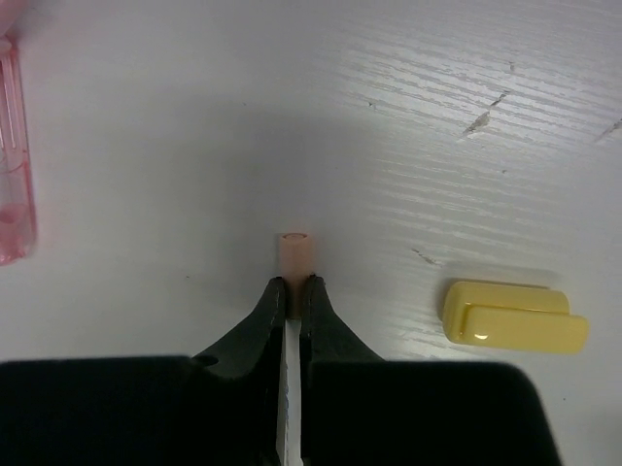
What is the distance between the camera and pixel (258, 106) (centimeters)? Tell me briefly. The range from the camera to pixel (258, 106) is 13cm.
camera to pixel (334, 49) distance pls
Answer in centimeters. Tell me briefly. Pixel (334, 49) has a depth from the camera of 13cm.
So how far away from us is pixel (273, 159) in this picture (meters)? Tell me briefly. The distance between the lens and pixel (273, 159) is 0.14m.
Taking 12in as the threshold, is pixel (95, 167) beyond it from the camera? no
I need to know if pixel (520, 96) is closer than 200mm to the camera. yes
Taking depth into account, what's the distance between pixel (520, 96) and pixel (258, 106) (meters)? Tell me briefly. A string stretched from pixel (520, 96) to pixel (258, 106) would measure 0.09m.
